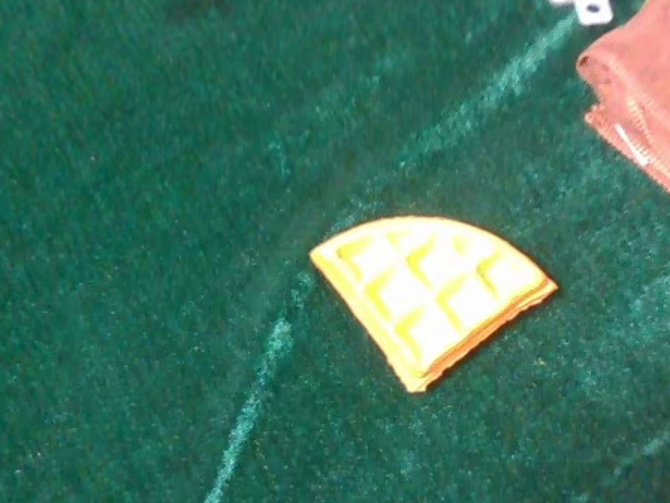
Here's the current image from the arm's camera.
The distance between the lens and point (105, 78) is 18.7 in.
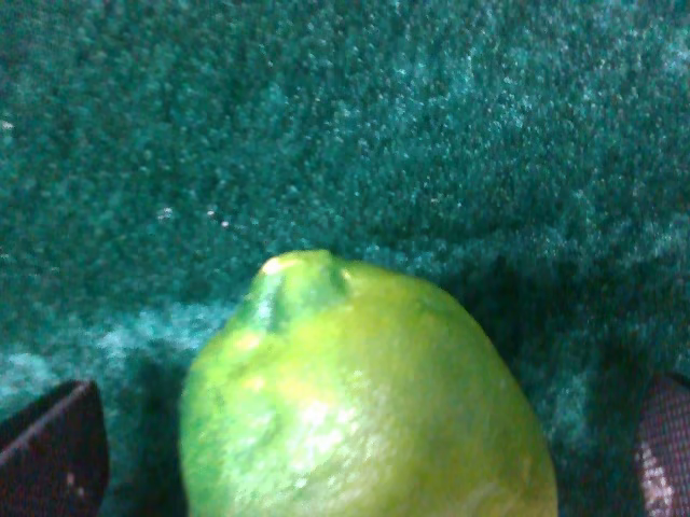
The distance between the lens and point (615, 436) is 6.4 in.
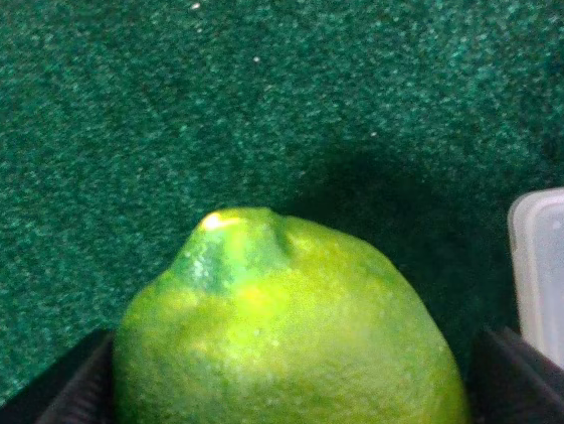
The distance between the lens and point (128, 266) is 6.2 in.
